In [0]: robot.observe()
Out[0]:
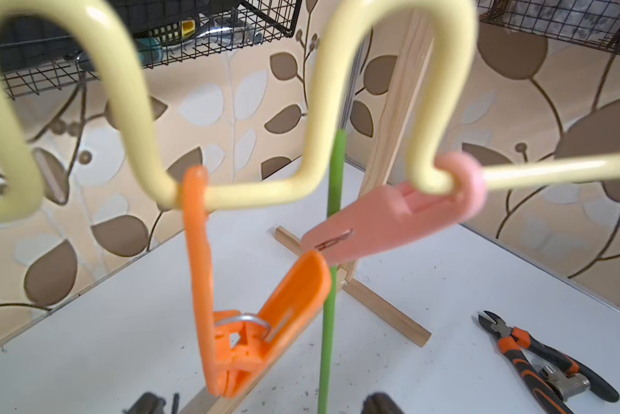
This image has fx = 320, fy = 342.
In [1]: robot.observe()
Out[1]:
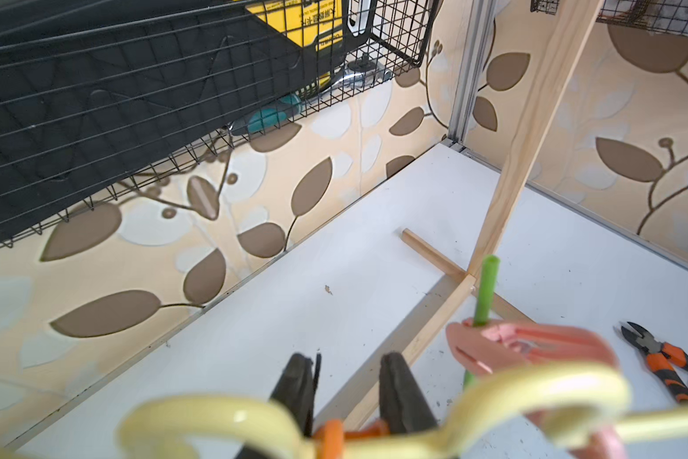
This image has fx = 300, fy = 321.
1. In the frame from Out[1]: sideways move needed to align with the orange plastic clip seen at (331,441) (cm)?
left: 0.4cm
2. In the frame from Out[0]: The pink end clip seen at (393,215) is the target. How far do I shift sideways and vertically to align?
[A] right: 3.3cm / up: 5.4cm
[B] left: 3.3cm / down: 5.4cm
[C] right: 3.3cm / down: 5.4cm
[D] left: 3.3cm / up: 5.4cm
[A] right: 3.3cm / up: 5.4cm
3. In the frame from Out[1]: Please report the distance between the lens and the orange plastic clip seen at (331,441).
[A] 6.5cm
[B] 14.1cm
[A] 6.5cm
